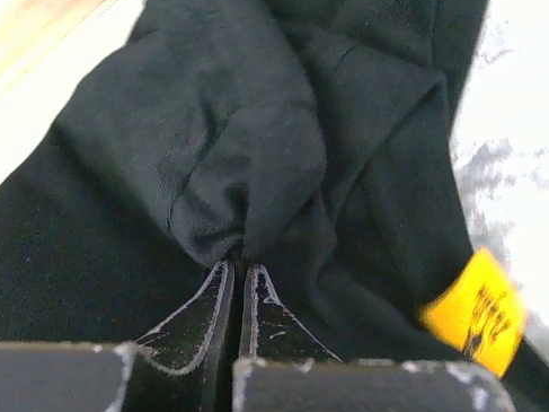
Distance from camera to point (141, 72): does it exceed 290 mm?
No

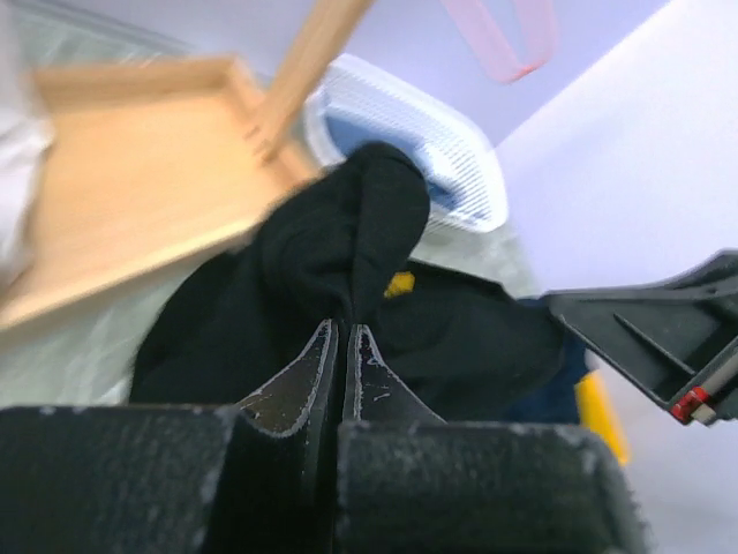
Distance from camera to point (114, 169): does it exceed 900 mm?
No

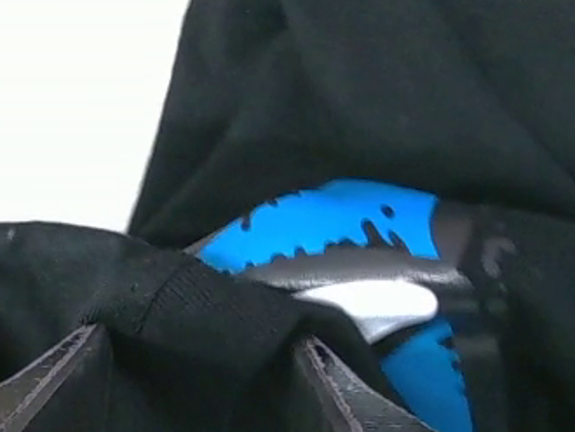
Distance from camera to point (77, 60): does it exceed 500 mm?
No

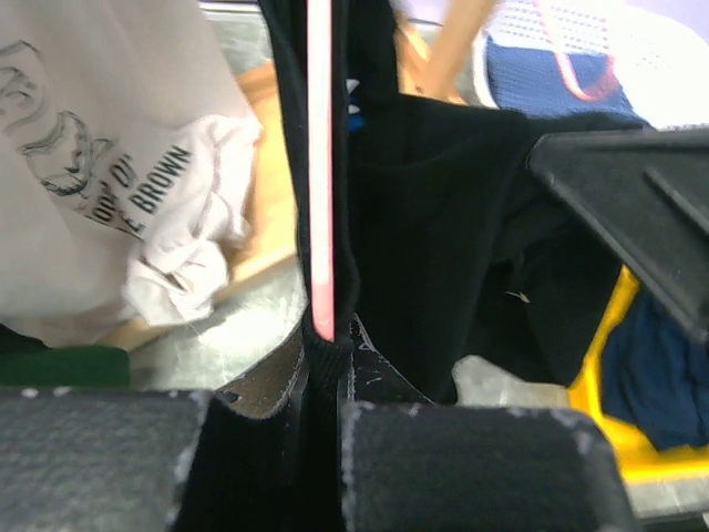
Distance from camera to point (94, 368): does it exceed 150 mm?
Yes

